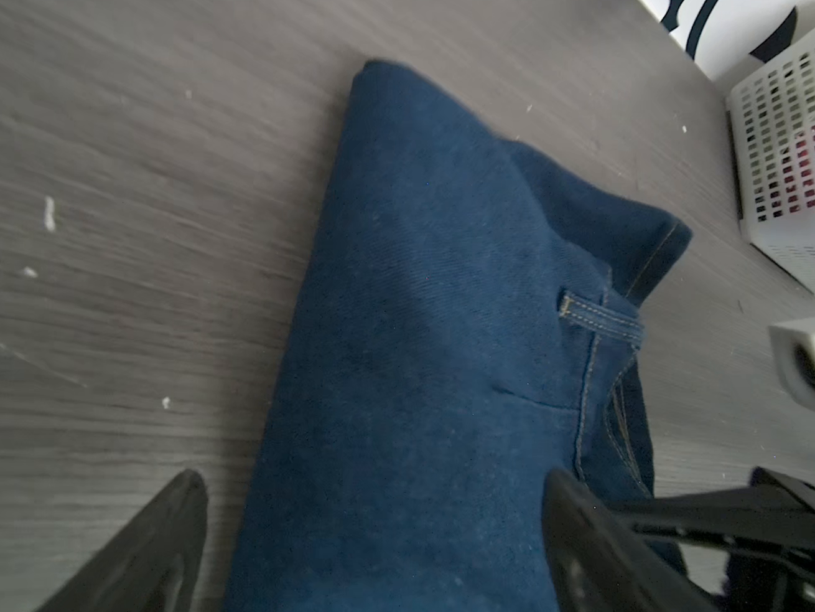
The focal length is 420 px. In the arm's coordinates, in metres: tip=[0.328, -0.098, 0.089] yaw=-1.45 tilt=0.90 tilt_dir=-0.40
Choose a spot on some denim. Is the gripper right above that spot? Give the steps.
Denim: pixel (458, 379)
Where the gripper would land: (286, 470)
Error right in the image ≈ 0.059 m
Error up in the image ≈ 0.025 m
Image right, in the arm's axes = (cos(yaw), sin(yaw)) = (cos(-1.45), sin(-1.45)) = (0.121, -0.993)
Image up, in the arm's axes = (-sin(yaw), cos(yaw)) = (0.993, 0.121)
Move = error right · image right + error up · image up = 0.059 · (0.121, -0.993) + 0.025 · (0.993, 0.121) = (0.032, -0.056) m
Target = tip + move = (0.328, -0.098) + (0.032, -0.056) = (0.360, -0.154) m
Length of the move = √(0.032² + (-0.056)²) = 0.064 m
Lined up (within 0.02 m)? 0.064 ≥ 0.02, so no
